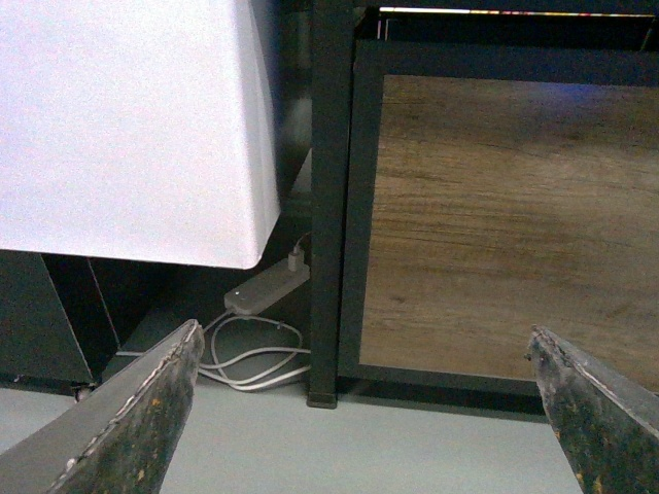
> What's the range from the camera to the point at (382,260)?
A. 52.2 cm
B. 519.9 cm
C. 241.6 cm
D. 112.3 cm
A
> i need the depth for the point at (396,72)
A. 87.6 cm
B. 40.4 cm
B
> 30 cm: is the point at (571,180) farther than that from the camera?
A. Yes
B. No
A
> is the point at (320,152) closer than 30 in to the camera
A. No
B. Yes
B
